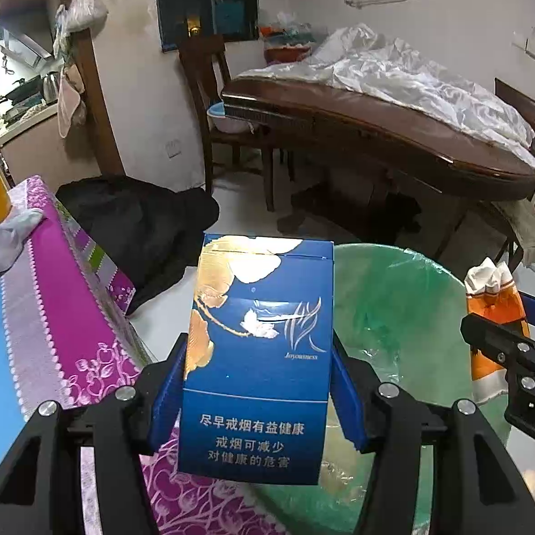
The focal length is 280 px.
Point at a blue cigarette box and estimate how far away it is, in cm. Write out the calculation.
Location: (260, 289)
Edge pixels: (186, 353), (331, 365)
Size in the image = sqrt((331 - 186)^2 + (365 - 353)^2) = 145 px
True size: about 5.3 cm
Distance from the camera = focal length * true size / size in the image = 280 * 5.3 / 145 = 10.2 cm
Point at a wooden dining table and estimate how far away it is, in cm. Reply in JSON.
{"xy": [391, 131], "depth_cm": 42.1}
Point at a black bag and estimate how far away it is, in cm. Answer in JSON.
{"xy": [138, 226], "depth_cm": 112.2}
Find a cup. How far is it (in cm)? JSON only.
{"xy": [491, 298], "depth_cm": 12.1}
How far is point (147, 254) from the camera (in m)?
1.088
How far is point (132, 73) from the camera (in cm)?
97.1
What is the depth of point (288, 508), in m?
0.115
